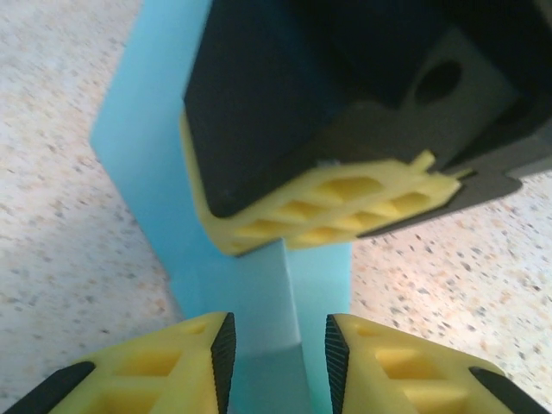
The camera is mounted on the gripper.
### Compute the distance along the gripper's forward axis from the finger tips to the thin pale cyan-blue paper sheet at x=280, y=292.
1.1 centimetres

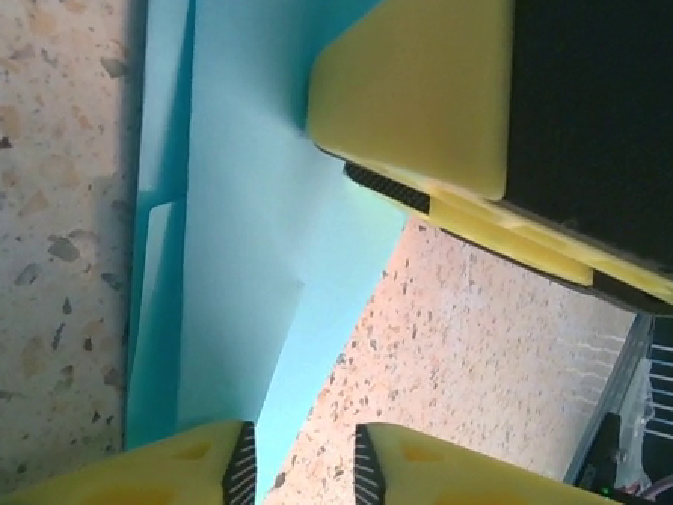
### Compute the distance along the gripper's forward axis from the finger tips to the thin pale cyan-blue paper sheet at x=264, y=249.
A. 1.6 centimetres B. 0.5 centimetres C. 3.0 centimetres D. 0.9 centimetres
C.

